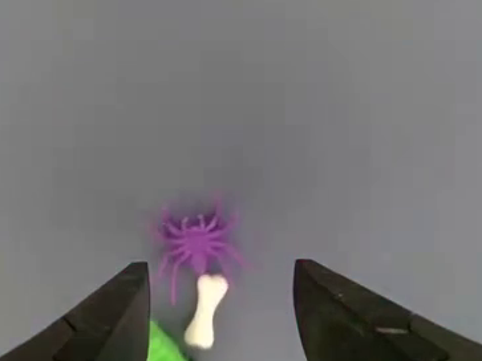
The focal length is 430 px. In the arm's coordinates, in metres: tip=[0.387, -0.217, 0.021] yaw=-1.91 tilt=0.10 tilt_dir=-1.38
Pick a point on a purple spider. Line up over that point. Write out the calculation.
Purple spider: pixel (197, 236)
Spot straight below the gripper: (206, 254)
Error right in the image ≈ -0.003 m
Error up in the image ≈ 0.005 m
Image right, in the arm's axes = (cos(yaw), sin(yaw)) = (cos(-1.91), sin(-1.91)) = (-0.333, -0.943)
Image up, in the arm's axes = (-sin(yaw), cos(yaw)) = (0.943, -0.333)
Move = error right × image right + error up × image up = -0.003 × (-0.333, -0.943) + 0.005 × (0.943, -0.333) = (0.006, 0.001) m
Target = tip + move = (0.387, -0.217) + (0.006, 0.001) = (0.393, -0.216) m
Distance to move = √(0.006² + 0.001²) = 0.006 m
Already lined up (within 0.02 m)? 0.006 < 0.02, so yes
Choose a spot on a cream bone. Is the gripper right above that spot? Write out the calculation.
Cream bone: pixel (207, 312)
Spot straight below the gripper: (206, 254)
Error right in the image ≈ 0.001 m
Error up in the image ≈ -0.020 m
Image right, in the arm's axes = (cos(yaw), sin(yaw)) = (cos(-1.91), sin(-1.91)) = (-0.333, -0.943)
Image up, in the arm's axes = (-sin(yaw), cos(yaw)) = (0.943, -0.333)
Move = error right × image right + error up × image up = 0.001 × (-0.333, -0.943) + (-0.020) × (0.943, -0.333) = (-0.019, 0.006) m
Target = tip + move = (0.387, -0.217) + (-0.019, 0.006) = (0.368, -0.211) m
Distance to move = √((-0.019)² + 0.006²) = 0.01992 m
Lined up (within 0.02 m)? 0.01992 < 0.02, so yes
